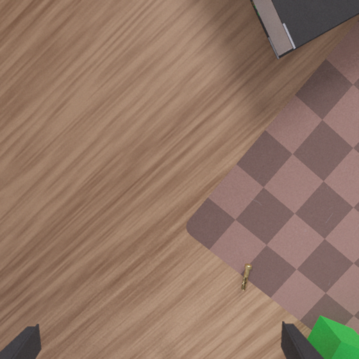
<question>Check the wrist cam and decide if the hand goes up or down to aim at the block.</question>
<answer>down</answer>
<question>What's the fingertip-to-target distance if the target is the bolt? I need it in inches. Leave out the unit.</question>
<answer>5.5</answer>
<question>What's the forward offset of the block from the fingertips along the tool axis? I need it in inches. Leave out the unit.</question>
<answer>3.9</answer>
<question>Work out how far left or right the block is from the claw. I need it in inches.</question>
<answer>right by 5.3</answer>
